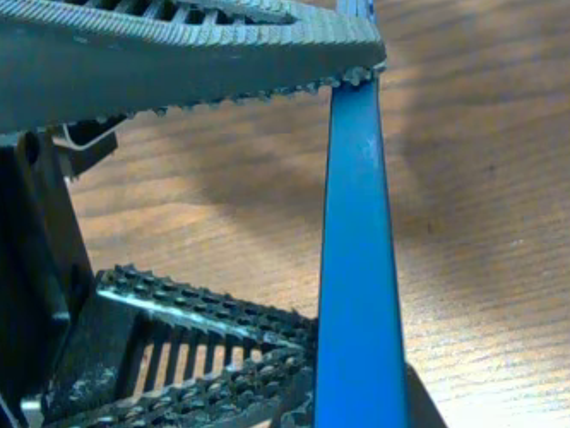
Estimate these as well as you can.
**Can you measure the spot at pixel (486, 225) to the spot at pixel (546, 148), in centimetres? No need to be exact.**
Roughly 4 centimetres in a straight line.

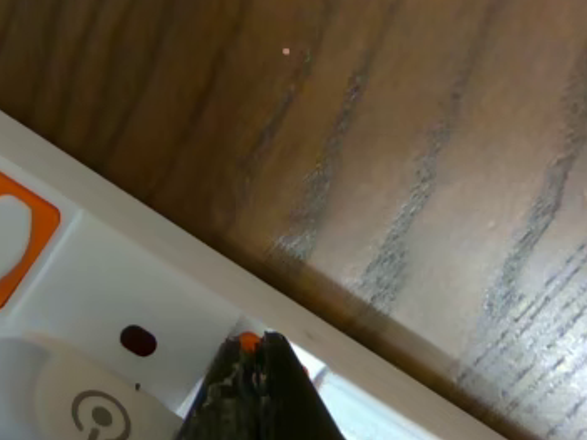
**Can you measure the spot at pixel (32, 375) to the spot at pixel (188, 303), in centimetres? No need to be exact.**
Roughly 3 centimetres in a straight line.

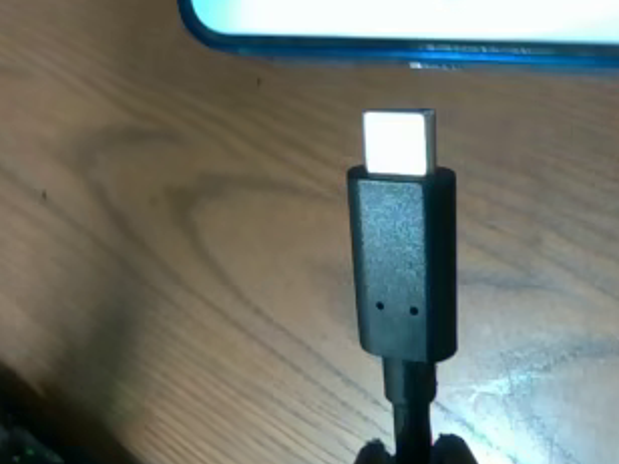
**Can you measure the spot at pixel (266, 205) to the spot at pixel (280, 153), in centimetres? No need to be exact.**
Roughly 3 centimetres in a straight line.

